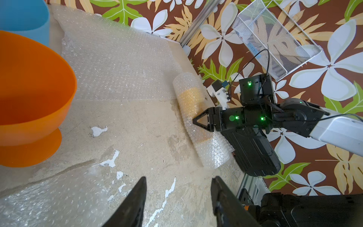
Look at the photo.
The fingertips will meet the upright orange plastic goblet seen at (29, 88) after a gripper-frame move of 174 mm to the left, 45 mm up and 80 mm forward.
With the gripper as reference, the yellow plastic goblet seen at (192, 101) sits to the right.
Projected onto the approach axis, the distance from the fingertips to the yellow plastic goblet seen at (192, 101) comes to 335 mm.
